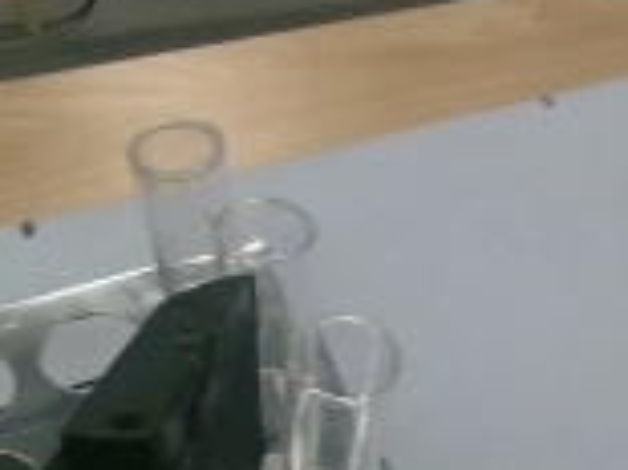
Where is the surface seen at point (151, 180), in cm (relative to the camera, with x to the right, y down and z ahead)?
(-2.5, -0.8, 14.4)

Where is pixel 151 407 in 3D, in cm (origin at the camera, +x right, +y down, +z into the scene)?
(-1.4, 1.5, 7.6)

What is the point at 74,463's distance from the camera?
0.07 m

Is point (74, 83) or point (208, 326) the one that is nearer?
point (208, 326)

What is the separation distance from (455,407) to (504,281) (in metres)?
0.05

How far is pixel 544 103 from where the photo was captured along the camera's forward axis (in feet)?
1.16

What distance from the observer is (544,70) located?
40.4 cm

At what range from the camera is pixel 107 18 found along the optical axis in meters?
1.61

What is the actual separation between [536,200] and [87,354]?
19.4cm

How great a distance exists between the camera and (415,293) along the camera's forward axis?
276 mm

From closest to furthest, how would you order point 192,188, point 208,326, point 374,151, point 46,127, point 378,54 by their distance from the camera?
point 208,326 → point 192,188 → point 374,151 → point 46,127 → point 378,54

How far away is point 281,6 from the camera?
1665 millimetres

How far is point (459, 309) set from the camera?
10.73 inches

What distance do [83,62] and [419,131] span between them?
49.91 inches

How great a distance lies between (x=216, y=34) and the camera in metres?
1.59

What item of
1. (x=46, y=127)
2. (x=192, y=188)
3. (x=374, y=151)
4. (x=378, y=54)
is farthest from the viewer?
(x=378, y=54)

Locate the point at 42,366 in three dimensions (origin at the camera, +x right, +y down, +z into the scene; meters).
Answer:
(-0.048, 0.024, 0.161)

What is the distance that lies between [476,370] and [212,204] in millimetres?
134

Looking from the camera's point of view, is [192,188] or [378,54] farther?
[378,54]

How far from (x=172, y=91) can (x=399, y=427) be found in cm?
19.3

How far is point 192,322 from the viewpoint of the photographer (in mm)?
95

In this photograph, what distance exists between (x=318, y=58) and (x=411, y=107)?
0.163 feet

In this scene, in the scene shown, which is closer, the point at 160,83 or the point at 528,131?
the point at 528,131
